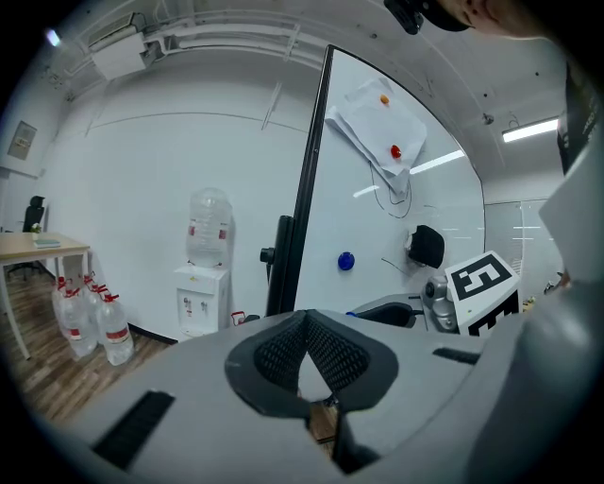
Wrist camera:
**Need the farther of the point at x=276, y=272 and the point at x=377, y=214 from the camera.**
the point at x=377, y=214

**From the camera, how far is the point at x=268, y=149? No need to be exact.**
around 1024 millimetres

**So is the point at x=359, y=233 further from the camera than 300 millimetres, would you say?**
no

